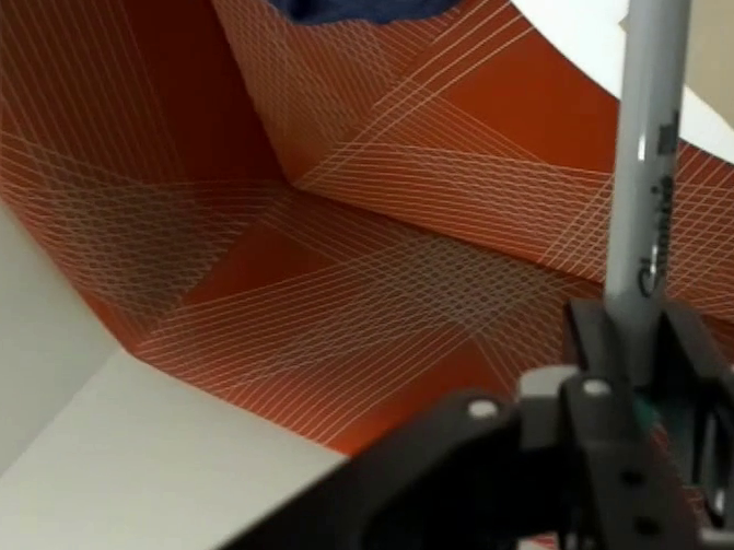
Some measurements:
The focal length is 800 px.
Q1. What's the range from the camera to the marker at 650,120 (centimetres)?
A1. Maybe 14.0 cm.

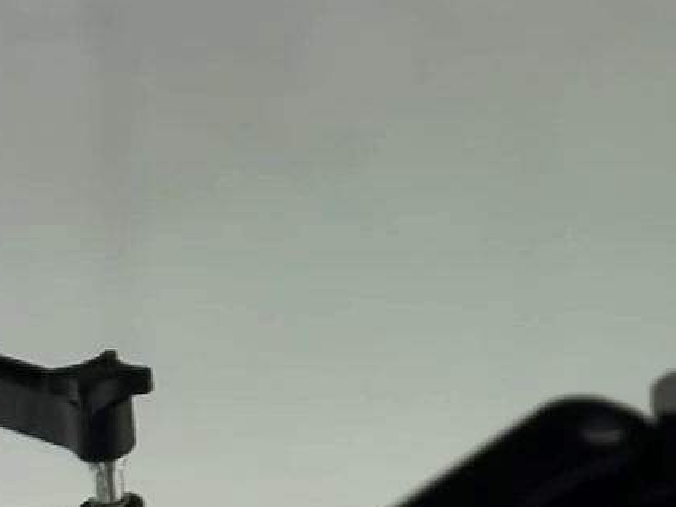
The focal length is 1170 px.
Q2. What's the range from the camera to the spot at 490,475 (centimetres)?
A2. Maybe 11.2 cm.

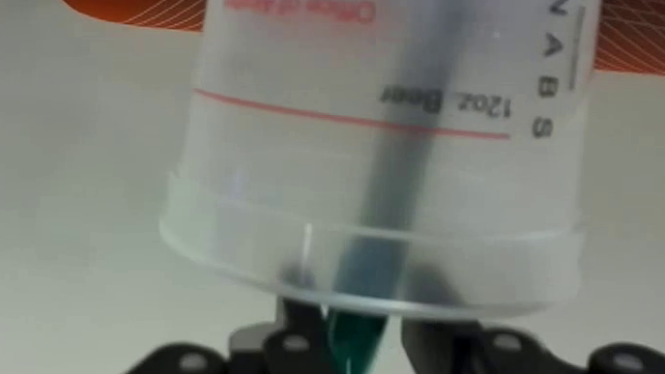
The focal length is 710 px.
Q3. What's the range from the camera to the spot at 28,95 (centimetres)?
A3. Maybe 95.8 cm.

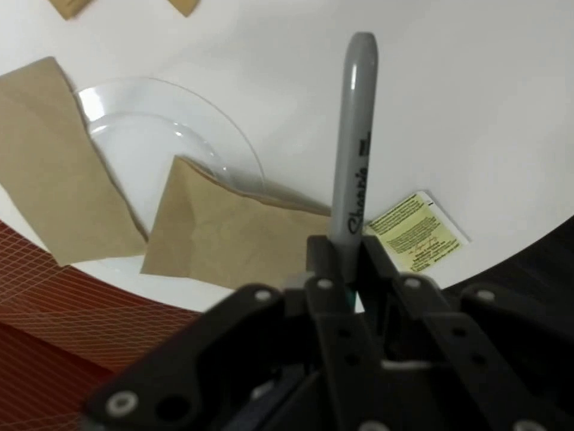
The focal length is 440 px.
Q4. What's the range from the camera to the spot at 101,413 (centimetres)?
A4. Maybe 7.8 cm.

